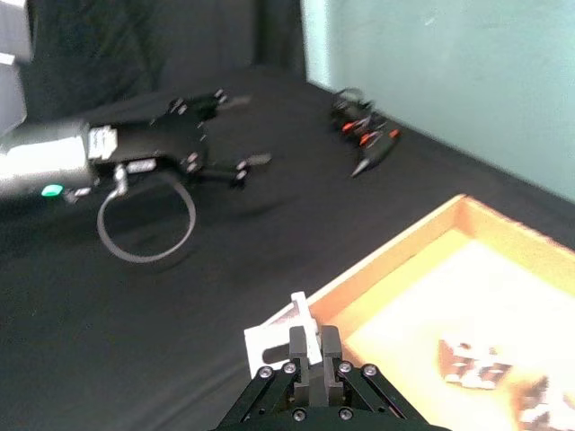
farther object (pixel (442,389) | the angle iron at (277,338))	pixel (442,389)
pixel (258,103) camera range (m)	0.630
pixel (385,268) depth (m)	0.319
